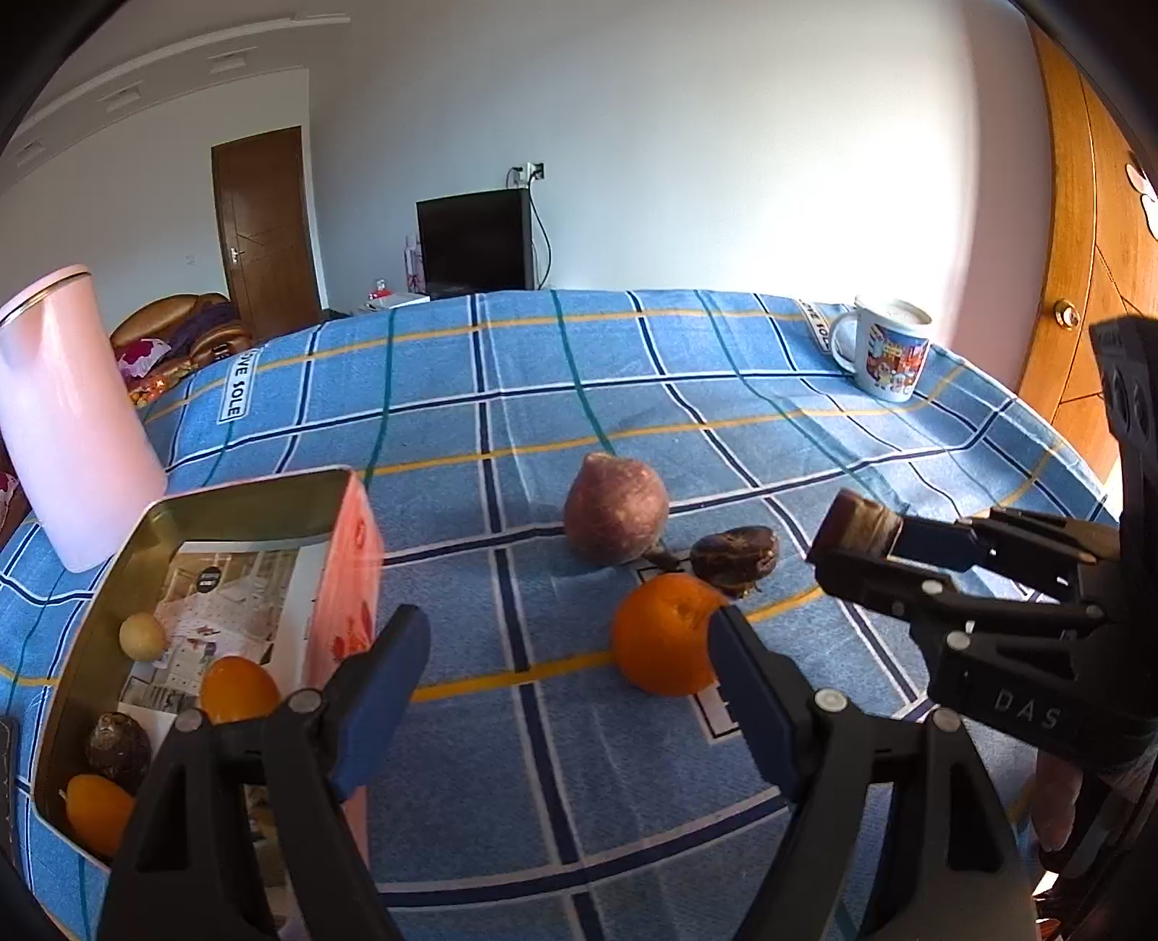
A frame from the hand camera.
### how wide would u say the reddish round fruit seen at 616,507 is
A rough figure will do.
45 millimetres

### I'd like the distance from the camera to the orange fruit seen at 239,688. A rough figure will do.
114 millimetres

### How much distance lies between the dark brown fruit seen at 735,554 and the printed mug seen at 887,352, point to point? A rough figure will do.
345 millimetres

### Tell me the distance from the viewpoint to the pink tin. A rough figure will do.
149 millimetres

